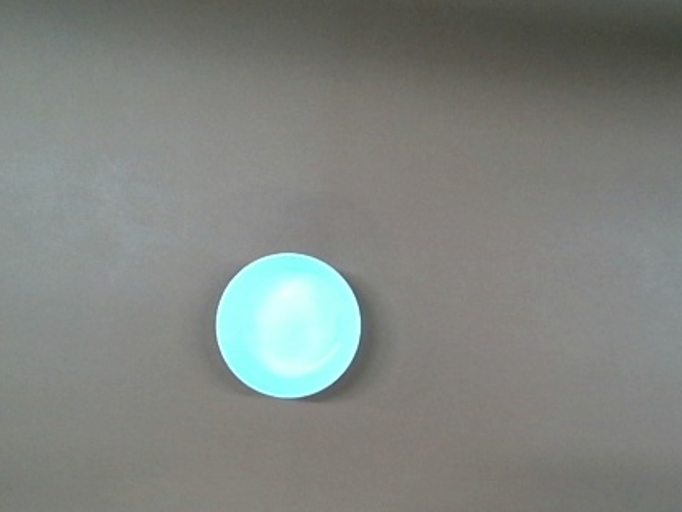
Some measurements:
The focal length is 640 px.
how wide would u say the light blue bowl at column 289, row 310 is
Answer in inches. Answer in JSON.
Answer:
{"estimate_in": 5}
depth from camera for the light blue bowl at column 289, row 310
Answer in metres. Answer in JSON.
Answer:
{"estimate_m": 0.56}
